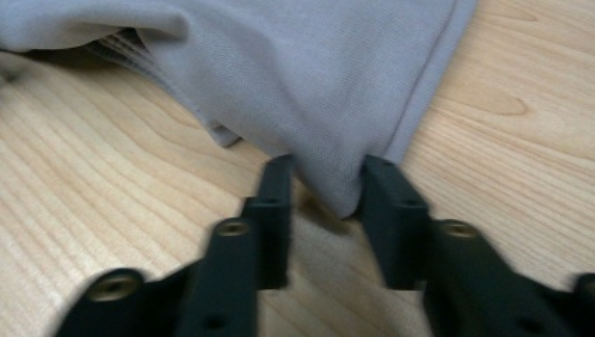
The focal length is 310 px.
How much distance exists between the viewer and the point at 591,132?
0.124 metres

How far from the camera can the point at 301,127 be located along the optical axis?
99 millimetres

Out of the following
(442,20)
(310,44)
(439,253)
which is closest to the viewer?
(439,253)

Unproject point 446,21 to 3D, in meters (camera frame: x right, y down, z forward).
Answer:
(0.073, -0.071, 0.147)

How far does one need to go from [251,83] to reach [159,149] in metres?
0.055

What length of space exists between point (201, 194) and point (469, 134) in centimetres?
11.2

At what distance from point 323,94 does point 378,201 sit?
0.146 ft

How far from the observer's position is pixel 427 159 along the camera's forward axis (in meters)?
0.121

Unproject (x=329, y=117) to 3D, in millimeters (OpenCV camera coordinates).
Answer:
(11, -17, 101)

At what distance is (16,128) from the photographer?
0.458ft

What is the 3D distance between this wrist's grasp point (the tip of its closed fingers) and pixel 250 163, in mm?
29

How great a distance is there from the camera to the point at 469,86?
0.139 m

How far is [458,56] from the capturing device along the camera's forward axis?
14.4cm

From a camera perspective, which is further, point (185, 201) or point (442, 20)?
point (442, 20)

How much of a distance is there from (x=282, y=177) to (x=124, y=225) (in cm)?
7.1

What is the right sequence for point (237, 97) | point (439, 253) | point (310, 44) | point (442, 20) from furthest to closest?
point (442, 20)
point (310, 44)
point (237, 97)
point (439, 253)

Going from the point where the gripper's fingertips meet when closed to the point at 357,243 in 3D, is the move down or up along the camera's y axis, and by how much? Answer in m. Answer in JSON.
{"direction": "down", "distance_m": 0.020}

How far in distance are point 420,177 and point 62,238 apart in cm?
13.7

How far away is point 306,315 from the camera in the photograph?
9.6 cm

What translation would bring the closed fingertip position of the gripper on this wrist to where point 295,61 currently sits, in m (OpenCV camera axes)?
(-0.009, -0.046, 0.000)

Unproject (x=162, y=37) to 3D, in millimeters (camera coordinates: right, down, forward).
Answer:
(-53, -51, 119)

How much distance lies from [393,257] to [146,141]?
0.112 m

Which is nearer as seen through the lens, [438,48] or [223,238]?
[223,238]

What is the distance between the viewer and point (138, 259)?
10.8 centimetres

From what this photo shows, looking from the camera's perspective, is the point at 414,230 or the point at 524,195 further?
the point at 524,195

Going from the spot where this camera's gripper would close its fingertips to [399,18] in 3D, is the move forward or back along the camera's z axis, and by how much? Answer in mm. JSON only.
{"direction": "forward", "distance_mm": 31}

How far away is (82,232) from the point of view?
11.3cm
